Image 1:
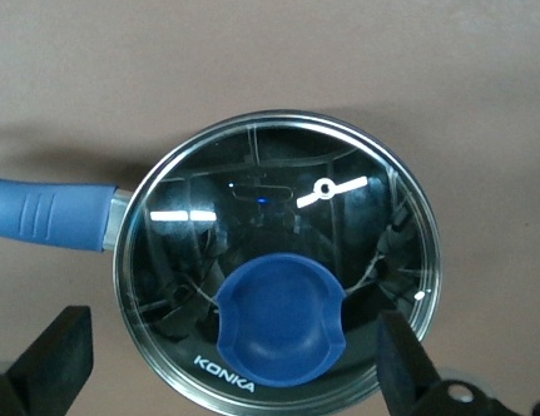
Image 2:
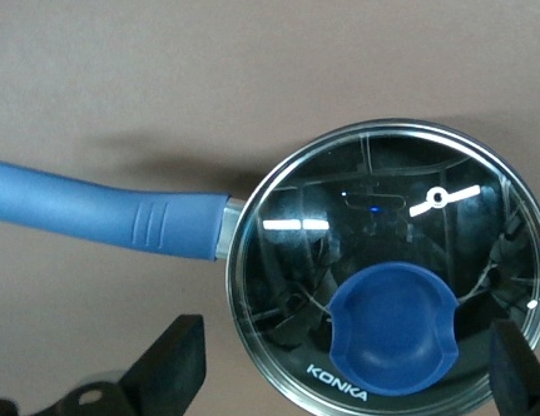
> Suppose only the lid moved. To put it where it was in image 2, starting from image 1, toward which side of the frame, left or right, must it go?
right
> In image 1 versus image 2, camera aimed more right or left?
right
